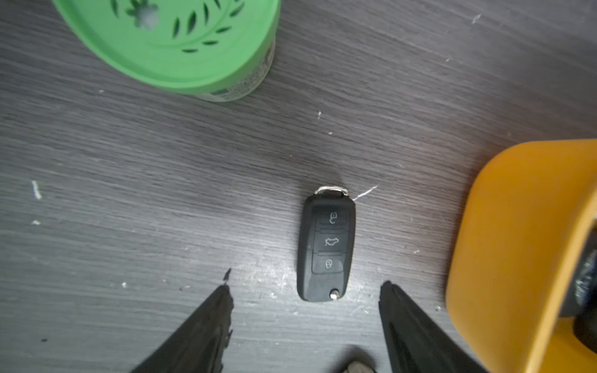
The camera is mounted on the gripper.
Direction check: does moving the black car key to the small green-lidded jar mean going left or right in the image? Left.
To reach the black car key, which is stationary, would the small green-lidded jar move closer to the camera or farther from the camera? Farther.
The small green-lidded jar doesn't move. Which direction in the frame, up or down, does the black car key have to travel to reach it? Up.
